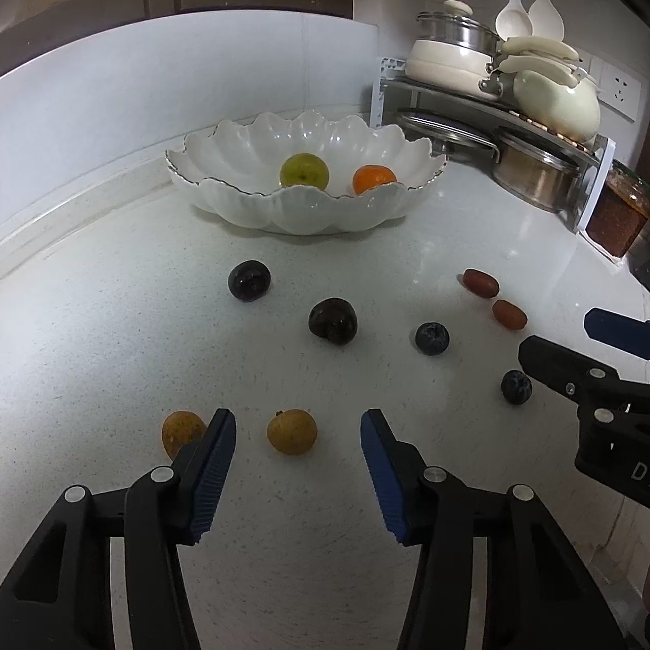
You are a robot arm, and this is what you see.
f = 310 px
A robot must reject the incorrect claim about distance to the camera. Which does it reject: the yellow fruit located at (291, 431) is nearer or the green fruit located at (299, 169) is nearer?

the green fruit is nearer

If pixels are streamed from the bottom row upward, does the yellow fruit located at (291, 431) arrive after the green fruit located at (299, 169)?

no

If both were the same real size, which would look smaller in the photo: the orange located at (370, 176) or the yellow fruit located at (291, 431)?

the orange

